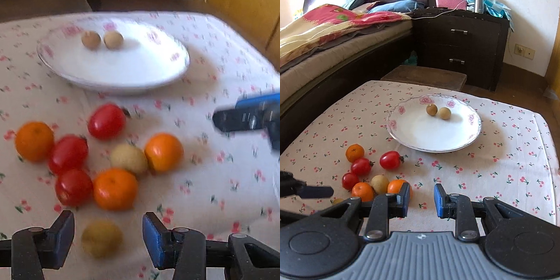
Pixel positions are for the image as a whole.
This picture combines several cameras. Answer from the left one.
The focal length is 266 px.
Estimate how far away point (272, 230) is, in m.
0.201
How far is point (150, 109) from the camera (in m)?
0.281
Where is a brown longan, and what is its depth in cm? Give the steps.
Position in the image: (101, 238)
Edges: (88, 254), (115, 224)
Size in the image = sqrt((115 - 88)**2 + (254 - 224)**2) = 40 px
Real size ~ 2.8 cm
Depth = focal length * real size / size in the image = 266 * 2.8 / 40 = 18.6 cm
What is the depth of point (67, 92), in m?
0.284
